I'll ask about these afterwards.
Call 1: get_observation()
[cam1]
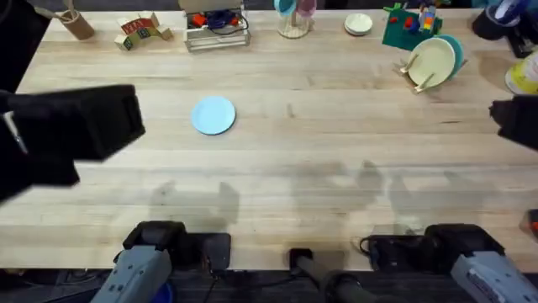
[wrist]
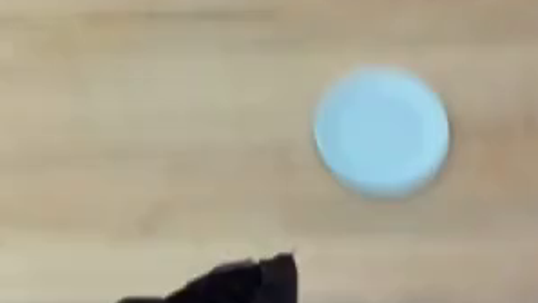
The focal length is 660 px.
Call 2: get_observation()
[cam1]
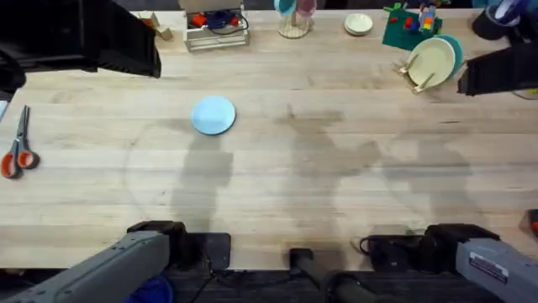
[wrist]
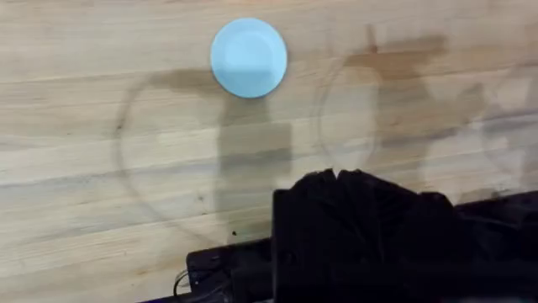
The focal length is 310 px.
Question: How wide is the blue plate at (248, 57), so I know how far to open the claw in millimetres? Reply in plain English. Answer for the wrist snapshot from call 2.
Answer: Close to 116 mm.

